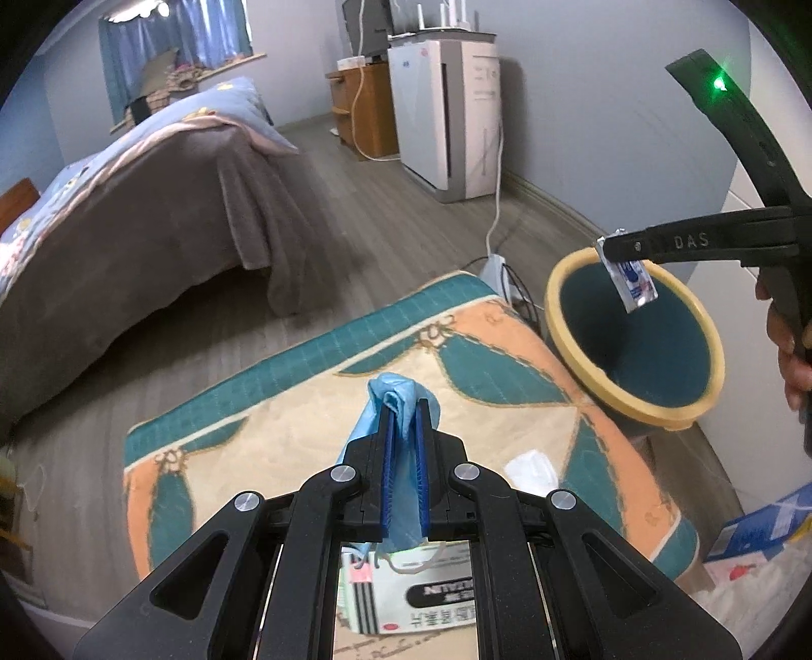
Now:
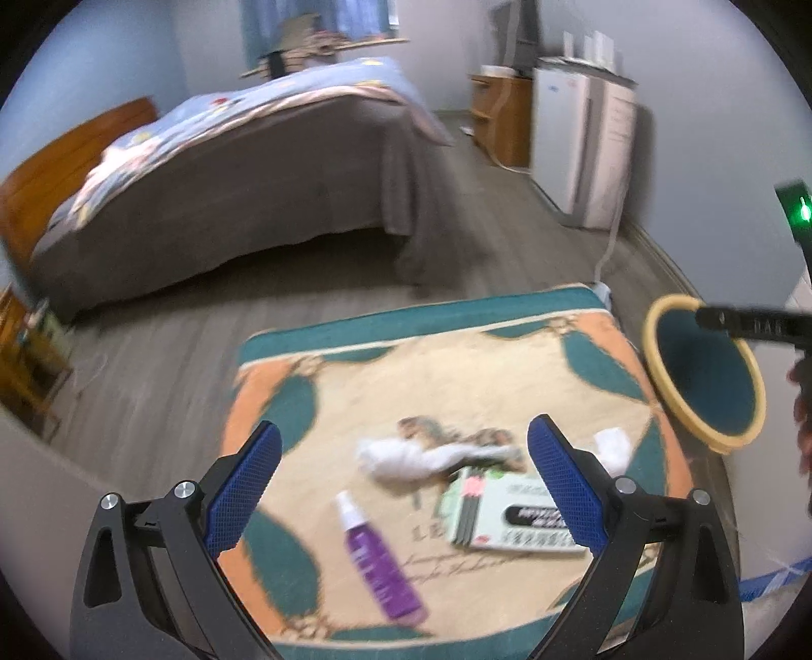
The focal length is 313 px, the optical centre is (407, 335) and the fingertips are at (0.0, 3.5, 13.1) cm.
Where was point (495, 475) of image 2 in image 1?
[382, 557]
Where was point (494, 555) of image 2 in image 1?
[413, 635]
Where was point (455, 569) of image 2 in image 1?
[377, 655]
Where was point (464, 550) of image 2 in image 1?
[377, 636]
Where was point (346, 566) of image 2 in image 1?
out of view
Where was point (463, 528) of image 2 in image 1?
[364, 618]
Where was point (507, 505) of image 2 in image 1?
[407, 586]
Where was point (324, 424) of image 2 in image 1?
[202, 522]
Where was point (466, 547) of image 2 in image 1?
[377, 635]
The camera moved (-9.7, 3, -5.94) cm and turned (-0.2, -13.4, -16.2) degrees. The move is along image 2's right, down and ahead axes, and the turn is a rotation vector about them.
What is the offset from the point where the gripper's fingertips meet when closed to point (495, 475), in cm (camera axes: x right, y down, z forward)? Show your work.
In image 1: (382, 557)
Lens distortion: too large to triangulate
Depth: about 25.0 cm
Right of the camera: about 7.9 cm
Down from the camera: about 12.5 cm
Offset = (right, down, depth) - fingertips = (7.9, 12.5, 25.0) - (0.0, 3.5, 13.1) = (7.9, 9.0, 11.9) cm
If I closed now, would that point be between the fingertips? no
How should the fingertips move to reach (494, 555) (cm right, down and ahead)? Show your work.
In image 1: (413, 635)
Lens distortion: too large to triangulate
Depth: about 21.6 cm
Right of the camera: about 7.6 cm
Down from the camera: about 19.2 cm
Offset = (right, down, depth) - fingertips = (7.6, 19.2, 21.6) - (0.0, 3.5, 13.1) = (7.6, 15.7, 8.5) cm
If I closed now, would that point be between the fingertips? no
